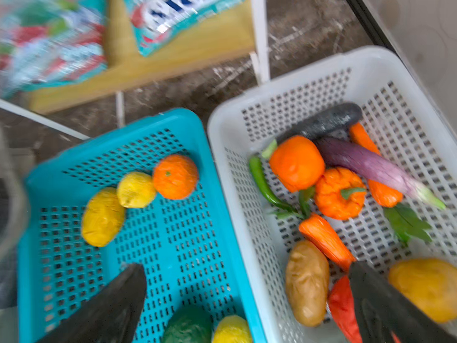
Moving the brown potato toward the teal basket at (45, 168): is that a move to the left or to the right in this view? left
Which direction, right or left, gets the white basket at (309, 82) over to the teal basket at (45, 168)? left
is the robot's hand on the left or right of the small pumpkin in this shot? left
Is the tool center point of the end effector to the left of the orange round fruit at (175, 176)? No.
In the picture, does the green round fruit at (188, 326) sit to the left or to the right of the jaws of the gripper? left
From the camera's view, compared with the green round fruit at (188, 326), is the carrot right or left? right
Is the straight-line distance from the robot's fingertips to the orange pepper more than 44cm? No.
